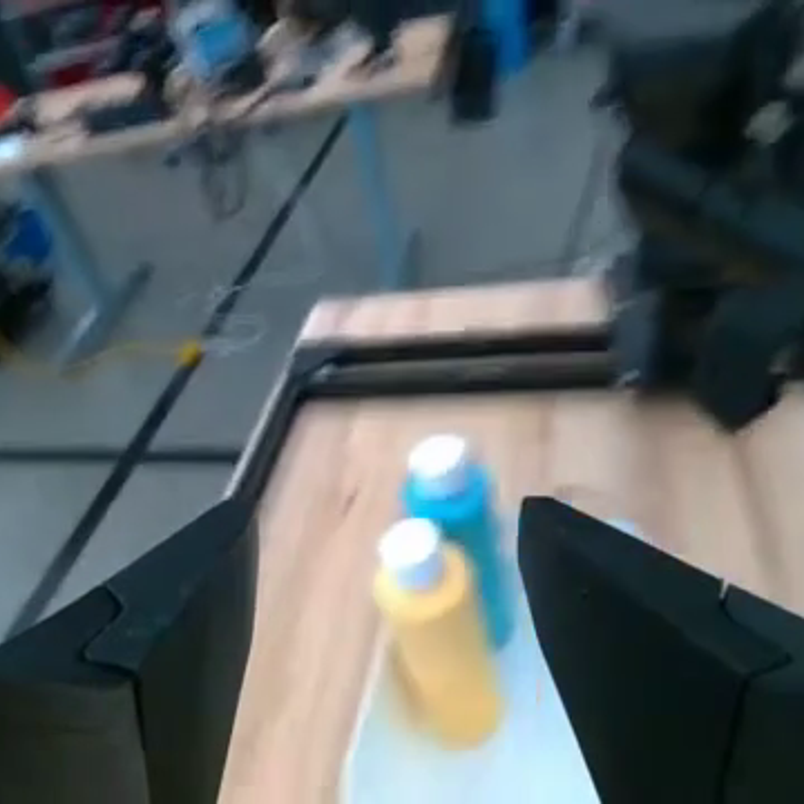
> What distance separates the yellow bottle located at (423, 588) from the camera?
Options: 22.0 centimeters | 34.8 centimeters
34.8 centimeters
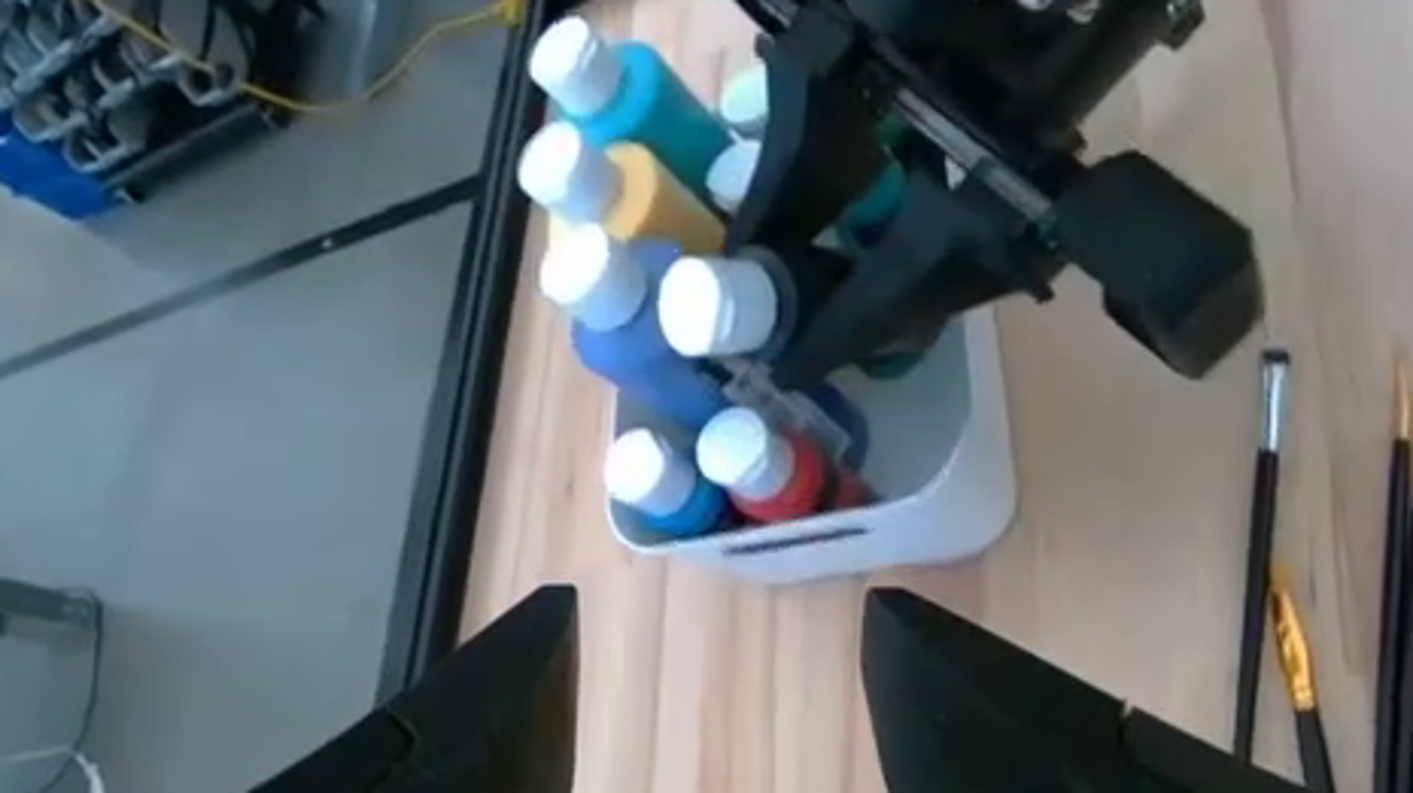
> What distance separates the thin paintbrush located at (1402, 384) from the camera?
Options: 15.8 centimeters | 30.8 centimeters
30.8 centimeters
